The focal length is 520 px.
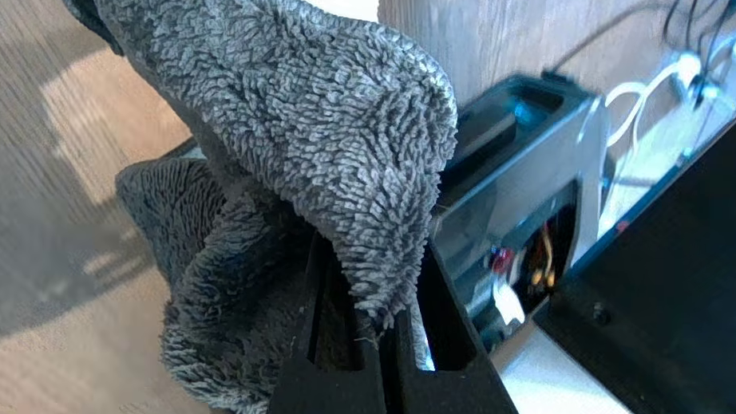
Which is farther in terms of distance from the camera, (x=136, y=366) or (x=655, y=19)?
(x=655, y=19)

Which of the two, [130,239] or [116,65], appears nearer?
[116,65]

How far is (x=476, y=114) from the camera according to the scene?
482 millimetres

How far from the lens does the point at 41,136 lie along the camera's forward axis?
395 mm

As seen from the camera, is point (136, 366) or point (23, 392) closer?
point (23, 392)

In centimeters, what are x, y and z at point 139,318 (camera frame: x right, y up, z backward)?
(-25.2, -12.3, -54.4)

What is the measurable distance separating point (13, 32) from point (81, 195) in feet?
0.470

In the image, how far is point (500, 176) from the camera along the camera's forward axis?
0.435m

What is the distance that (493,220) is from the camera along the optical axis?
46.4cm

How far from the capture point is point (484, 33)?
2.346 feet

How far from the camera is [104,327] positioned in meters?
0.516

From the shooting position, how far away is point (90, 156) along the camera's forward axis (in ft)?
1.414

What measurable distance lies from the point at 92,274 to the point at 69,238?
50 mm

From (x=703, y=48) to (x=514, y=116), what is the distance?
95.5cm

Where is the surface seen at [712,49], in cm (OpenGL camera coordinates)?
(73.2, 33.4, -118.8)

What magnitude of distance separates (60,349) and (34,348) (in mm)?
26

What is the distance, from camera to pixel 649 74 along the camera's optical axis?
1.126m
